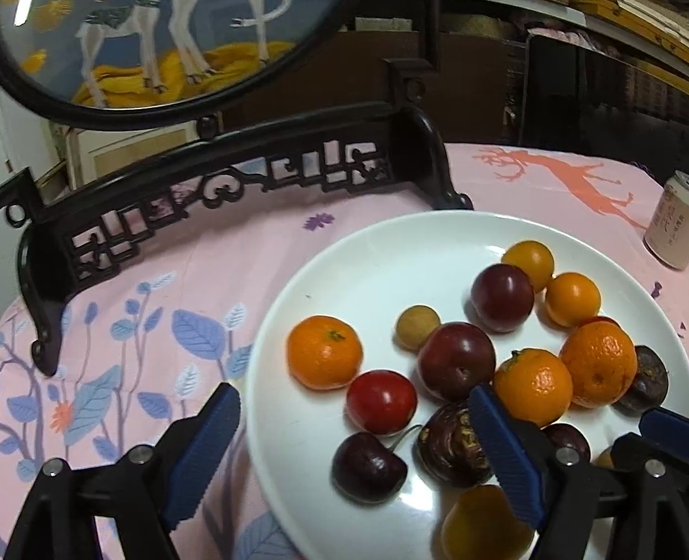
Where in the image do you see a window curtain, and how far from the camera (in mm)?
Window curtain not found.
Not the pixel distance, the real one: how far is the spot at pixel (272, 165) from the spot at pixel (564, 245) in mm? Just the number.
236
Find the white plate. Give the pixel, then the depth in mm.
(353, 252), 218 mm
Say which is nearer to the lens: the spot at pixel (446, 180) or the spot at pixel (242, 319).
spot at pixel (242, 319)
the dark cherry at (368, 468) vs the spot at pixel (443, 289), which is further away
spot at pixel (443, 289)
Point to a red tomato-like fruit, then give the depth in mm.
(381, 401), 137 mm
